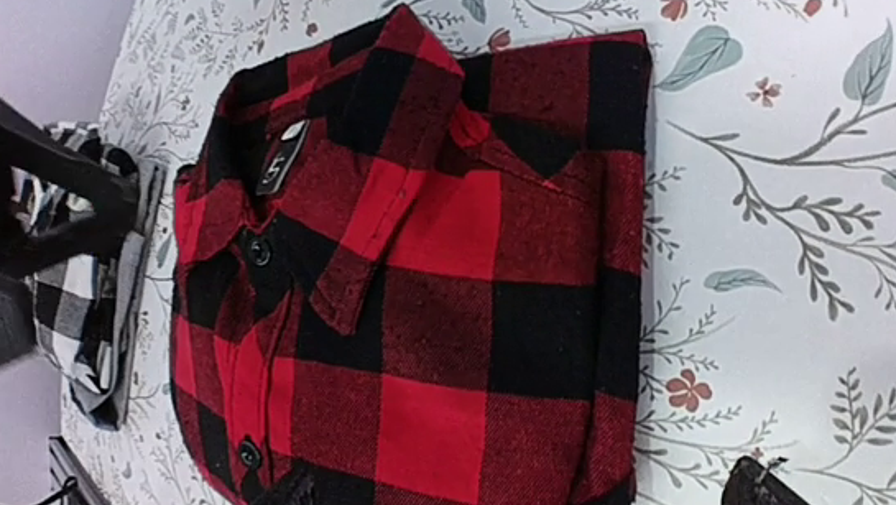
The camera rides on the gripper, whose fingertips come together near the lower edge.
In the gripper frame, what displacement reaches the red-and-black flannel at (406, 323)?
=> Left 3.7 cm, down 2.5 cm, forward 8.7 cm.
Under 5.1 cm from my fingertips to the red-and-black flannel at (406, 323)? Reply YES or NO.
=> NO.
